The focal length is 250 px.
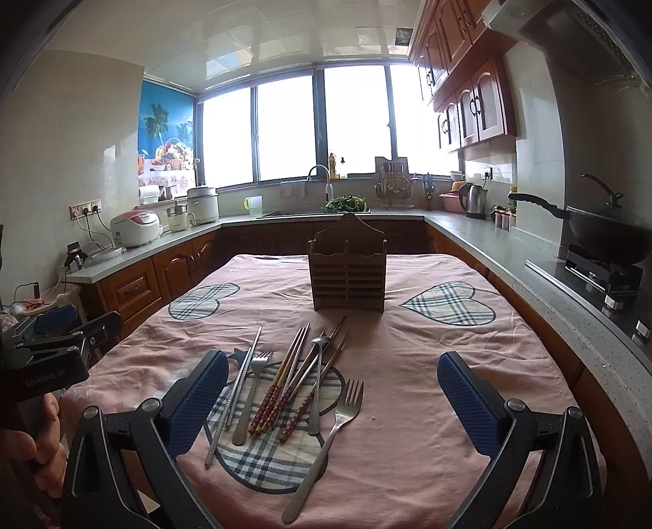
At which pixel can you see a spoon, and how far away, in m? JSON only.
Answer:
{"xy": [318, 379], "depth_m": 0.310}

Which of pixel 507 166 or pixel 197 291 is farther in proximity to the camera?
pixel 507 166

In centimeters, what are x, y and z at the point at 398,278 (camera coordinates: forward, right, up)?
(64.3, 17.5, 0.3)

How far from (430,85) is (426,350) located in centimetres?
189.7

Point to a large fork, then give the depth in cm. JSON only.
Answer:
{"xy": [330, 440], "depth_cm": 22.2}

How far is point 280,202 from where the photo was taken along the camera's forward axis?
2.12 metres

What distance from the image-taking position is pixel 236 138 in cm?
216.7

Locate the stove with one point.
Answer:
(603, 276)

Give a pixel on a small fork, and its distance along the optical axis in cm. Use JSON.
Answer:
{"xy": [251, 397], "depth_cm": 28.4}

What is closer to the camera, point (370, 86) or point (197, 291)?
point (197, 291)

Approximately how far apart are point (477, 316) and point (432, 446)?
29.4cm

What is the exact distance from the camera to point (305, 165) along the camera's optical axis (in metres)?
2.20

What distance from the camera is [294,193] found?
2.08 meters

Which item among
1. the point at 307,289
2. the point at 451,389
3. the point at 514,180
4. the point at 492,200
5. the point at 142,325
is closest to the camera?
the point at 451,389

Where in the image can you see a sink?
(318, 212)

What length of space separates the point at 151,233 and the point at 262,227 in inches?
29.92

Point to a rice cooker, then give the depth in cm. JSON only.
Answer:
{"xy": [135, 228], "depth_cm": 108.2}

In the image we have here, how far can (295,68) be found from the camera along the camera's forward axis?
5.881 feet

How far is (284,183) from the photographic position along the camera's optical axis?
206.4 cm

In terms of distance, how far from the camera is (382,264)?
456 mm

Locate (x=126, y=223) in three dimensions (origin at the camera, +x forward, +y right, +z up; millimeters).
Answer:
(1053, -1168, 321)

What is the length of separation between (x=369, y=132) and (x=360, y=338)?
7.174 feet

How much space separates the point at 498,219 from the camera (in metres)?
1.08
